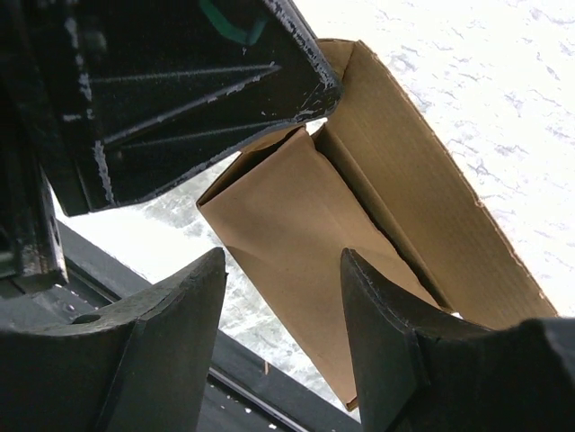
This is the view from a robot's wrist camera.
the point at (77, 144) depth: 62 mm
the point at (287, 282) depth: 155 mm
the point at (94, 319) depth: 76 mm
